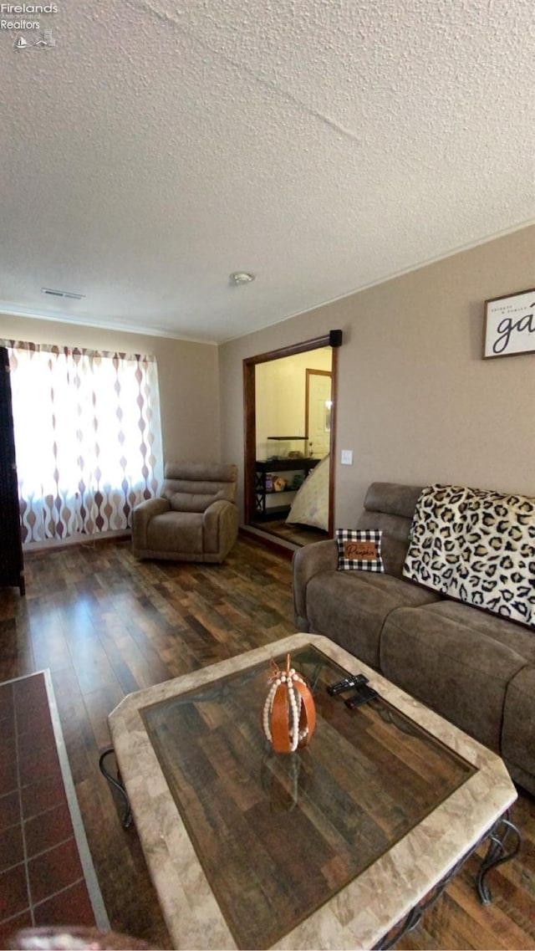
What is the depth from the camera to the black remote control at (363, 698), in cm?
126.0
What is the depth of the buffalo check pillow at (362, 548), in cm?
235.4
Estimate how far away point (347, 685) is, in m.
1.319
